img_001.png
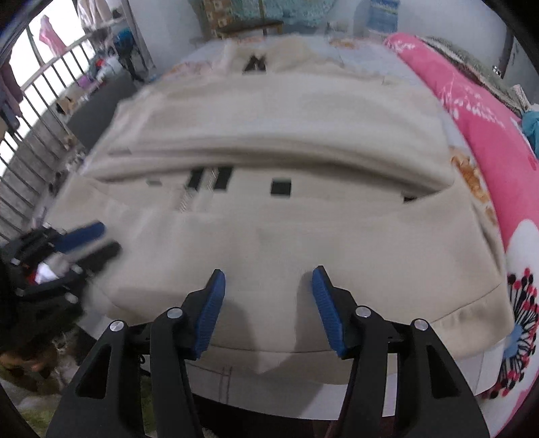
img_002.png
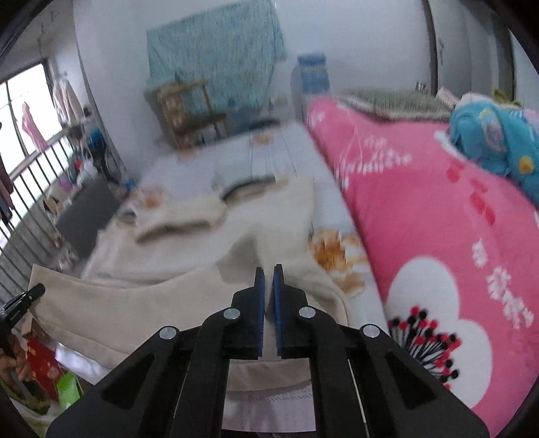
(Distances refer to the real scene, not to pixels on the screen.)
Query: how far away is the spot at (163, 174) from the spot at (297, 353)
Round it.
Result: Roughly 67 cm
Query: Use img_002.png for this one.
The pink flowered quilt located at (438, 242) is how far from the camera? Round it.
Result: Roughly 20 cm
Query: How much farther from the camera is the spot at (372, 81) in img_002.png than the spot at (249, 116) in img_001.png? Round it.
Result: 129 cm
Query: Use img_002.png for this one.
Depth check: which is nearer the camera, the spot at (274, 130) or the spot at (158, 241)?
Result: The spot at (158, 241)
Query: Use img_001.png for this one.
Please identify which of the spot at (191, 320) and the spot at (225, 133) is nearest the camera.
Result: The spot at (191, 320)
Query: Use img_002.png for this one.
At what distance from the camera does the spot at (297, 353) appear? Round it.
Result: Roughly 6 cm
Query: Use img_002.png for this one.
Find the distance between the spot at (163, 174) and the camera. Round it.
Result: Roughly 60 cm
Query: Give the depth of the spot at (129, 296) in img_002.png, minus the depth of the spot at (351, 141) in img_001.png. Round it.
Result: 8 cm
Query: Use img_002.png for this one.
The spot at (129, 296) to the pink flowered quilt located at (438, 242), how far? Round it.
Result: Roughly 41 cm
